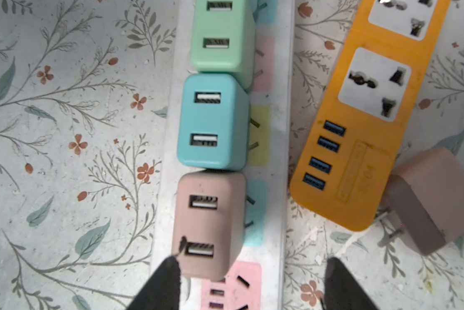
<question>The bare pink socket or the orange power strip at (372,85): which is closer to the fingertips of the gripper?</question>
<answer>the bare pink socket</answer>
<question>To bring the white power strip at (280,111) to the orange power strip at (372,85), is the motion to the right or to the left in the image?</question>
<answer>right</answer>
<question>To be placed on the white power strip at (280,111), does the bare pink socket have to go down or up in the frame?</question>
<answer>up</answer>
